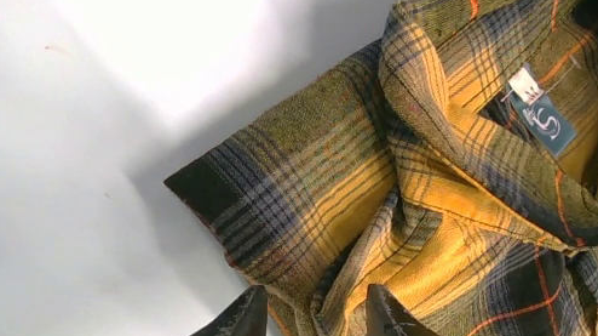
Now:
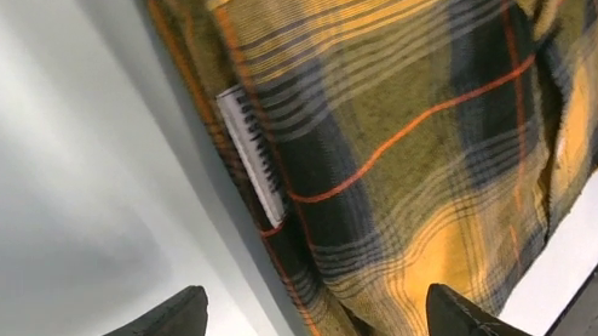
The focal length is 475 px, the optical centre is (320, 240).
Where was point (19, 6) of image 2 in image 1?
[125, 290]
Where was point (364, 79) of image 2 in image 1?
hidden
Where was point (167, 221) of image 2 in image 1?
out of view
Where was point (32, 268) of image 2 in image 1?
out of view
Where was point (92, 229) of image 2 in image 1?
out of view
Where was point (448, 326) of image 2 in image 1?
on the gripper
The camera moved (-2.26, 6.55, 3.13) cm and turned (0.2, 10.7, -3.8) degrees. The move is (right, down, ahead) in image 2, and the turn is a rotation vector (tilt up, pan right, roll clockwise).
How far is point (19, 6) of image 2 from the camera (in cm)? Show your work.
In image 1: (125, 290)
Lens distortion: small
With the camera's turn undone = (125, 290) rotated by (-0.2, -10.7, 3.8) degrees = (8, 279)
Disparity in y = 279 - 6 = 273 px
Pixels from centre = 279 - 240 = 39 px
Depth = (focal length * move down - pixels from centre * move ahead) / disparity = (475 * 6.55 - 39 * 3.13) / 273 = (3111.25 - 122.07) / 273 = 2989.18 / 273 = 10.9 cm
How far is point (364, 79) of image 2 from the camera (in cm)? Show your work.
In image 1: hidden, so can't triangulate
Depth ~ 13.6 cm
